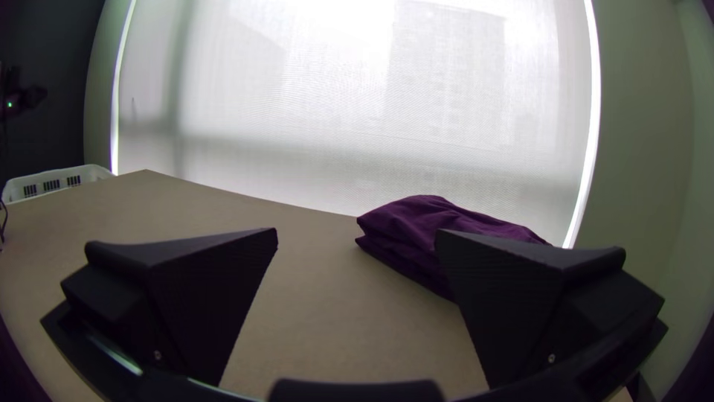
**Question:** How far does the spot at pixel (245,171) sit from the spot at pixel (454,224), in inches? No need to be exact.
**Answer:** Around 23 in, point to point.

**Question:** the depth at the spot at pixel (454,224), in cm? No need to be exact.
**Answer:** 34 cm, roughly.

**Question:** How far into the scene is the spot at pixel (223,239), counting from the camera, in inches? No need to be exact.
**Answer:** Maybe 3 in.

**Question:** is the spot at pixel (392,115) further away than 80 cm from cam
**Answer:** no

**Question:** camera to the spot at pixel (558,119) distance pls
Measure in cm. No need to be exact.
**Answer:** 53 cm from the camera.

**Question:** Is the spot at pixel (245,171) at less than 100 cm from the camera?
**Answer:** yes

